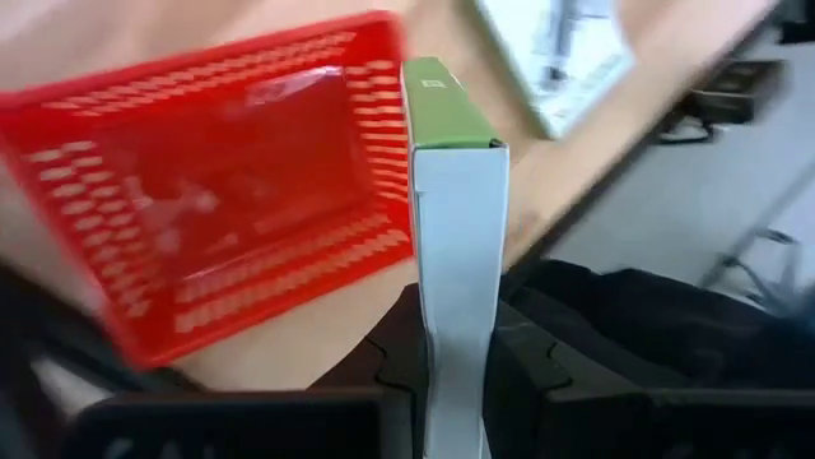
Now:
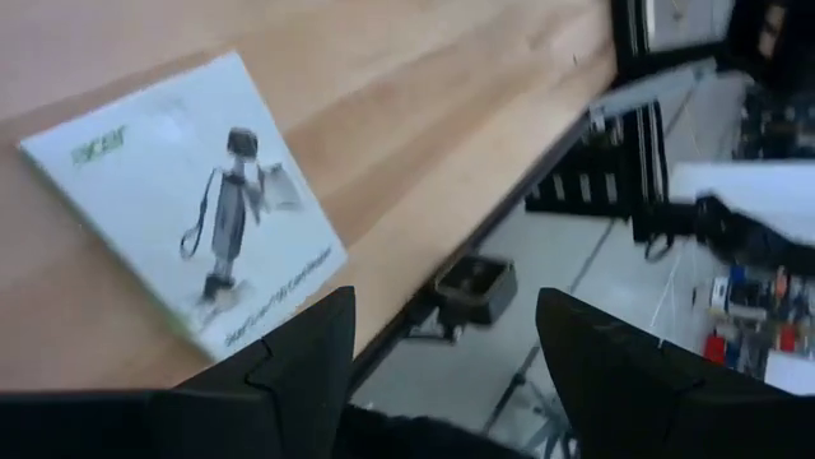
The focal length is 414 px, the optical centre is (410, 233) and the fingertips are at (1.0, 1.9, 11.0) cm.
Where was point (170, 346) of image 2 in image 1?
[522, 118]
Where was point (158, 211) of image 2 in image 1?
[524, 19]
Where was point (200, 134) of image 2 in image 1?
out of view
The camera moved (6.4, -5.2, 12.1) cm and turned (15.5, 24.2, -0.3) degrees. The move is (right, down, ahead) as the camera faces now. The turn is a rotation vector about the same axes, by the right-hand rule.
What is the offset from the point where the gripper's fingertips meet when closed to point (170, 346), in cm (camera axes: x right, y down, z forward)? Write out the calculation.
Same point in image 1: (522, 118)
Lens distortion: small
With the camera's turn undone = (522, 118) rotated by (-15.5, -24.2, 0.3) degrees = (342, 236)
Disparity in x = 342 − 170 = 172 px
Pixels from centre = 342 − 410 = -68 px
Depth = (focal length × move right − pixels from centre × move ahead) / disparity = (414 × 6.4 − (-68) × 12.1) / 172 = (2649.6 − (-822.8)) / 172 = 3472.4 / 172 = 20.2 cm
Right of the camera ≈ -11.9 cm
Down from the camera ≈ 5.5 cm
Offset = (right, down, depth) − fingertips = (-11.9, 5.5, 20.2) − (1.0, 1.9, 11.0) = (-12.9, 3.6, 9.2) cm
Is that point where the fingertips would close? no
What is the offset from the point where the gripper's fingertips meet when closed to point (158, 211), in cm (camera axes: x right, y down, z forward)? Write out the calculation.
Same point in image 1: (524, 19)
Lens distortion: small
With the camera's turn undone = (524, 19) rotated by (-15.5, -24.2, 0.3) degrees = (343, 151)
Disparity in x = 343 − 158 = 185 px
Pixels from centre = 343 − 410 = -67 px
Depth = (focal length × move right − pixels from centre × move ahead) / disparity = (414 × 6.4 − (-67) × 12.1) / 185 = (2649.6 − (-810.7)) / 185 = 3460.3 / 185 = 18.7 cm
Right of the camera = (x − centre x) × depth / focal length = (158 − 410) × 18.7 / 414 = -11.4 cm
Down from the camera = (y − centre y) × depth / focal length = (211 − 233) × 18.7 / 414 = -1.0 cm
Offset = (right, down, depth) − fingertips = (-11.4, -1.0, 18.7) − (1.0, 1.9, 11.0) = (-12.4, -2.9, 7.7) cm
Is that point where the fingertips would close? no
